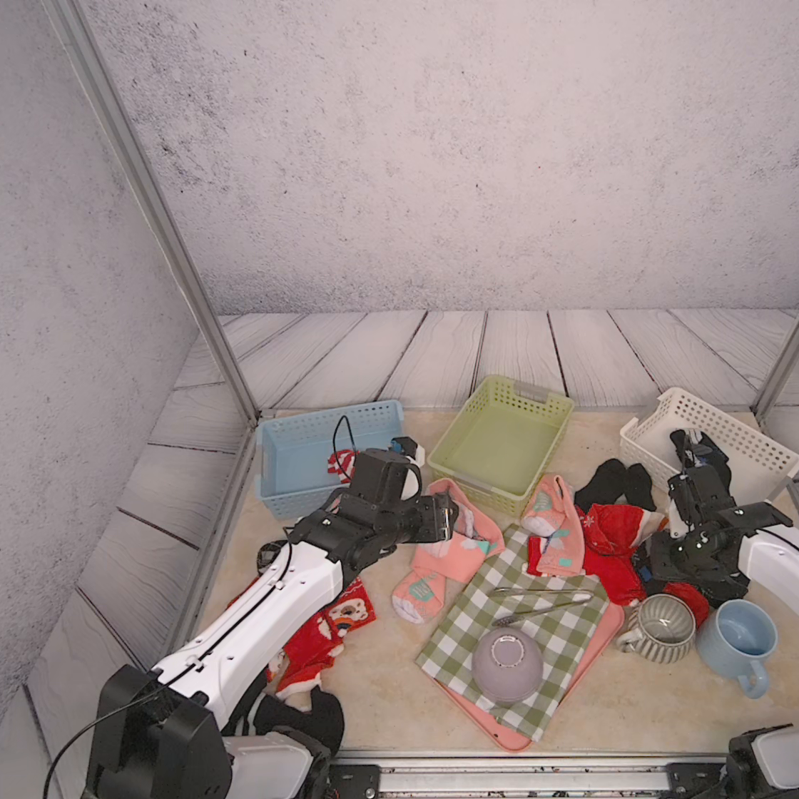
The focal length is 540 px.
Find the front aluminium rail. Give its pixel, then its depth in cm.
(624, 795), 75.8 cm
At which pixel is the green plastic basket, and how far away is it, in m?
(498, 445), 1.216 m
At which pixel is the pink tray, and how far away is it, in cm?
(611, 624), 90.2 cm
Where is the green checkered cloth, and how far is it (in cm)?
(563, 613), 91.3 cm
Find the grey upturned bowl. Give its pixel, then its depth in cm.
(507, 664), 80.0 cm
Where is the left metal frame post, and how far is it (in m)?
(116, 112), 0.790 m
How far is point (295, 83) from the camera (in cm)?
78.6
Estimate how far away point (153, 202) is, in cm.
88.3
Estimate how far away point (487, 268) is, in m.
1.01
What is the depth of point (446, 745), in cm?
79.3
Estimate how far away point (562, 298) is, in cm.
106.4
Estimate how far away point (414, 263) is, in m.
1.01
